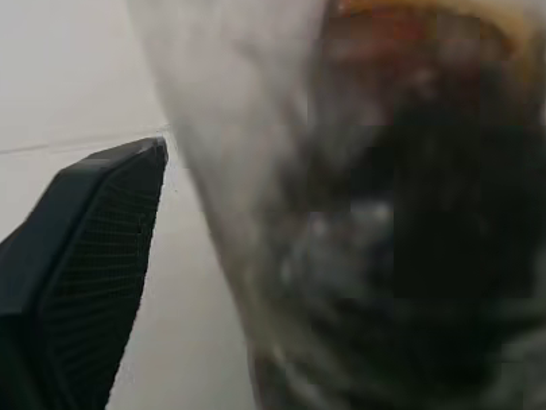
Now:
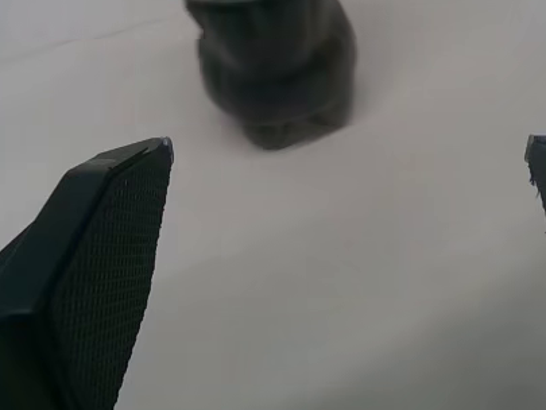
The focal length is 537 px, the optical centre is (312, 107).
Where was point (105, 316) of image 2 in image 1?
on the gripper
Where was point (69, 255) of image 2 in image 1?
on the gripper
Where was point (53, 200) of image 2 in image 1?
on the gripper
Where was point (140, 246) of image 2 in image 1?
on the gripper
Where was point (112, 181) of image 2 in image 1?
on the gripper
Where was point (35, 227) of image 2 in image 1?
on the gripper
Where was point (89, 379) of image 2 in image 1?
on the gripper
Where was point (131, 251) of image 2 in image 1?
on the gripper
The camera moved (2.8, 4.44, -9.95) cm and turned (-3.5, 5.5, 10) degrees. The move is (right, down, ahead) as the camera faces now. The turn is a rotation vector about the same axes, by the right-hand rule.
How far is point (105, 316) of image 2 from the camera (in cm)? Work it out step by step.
Match in image 1: it moves with the camera, so can't triangulate
Estimated depth ≈ 6.9 cm
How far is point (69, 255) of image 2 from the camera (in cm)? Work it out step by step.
Match in image 1: it moves with the camera, so can't triangulate
Estimated depth ≈ 6.2 cm
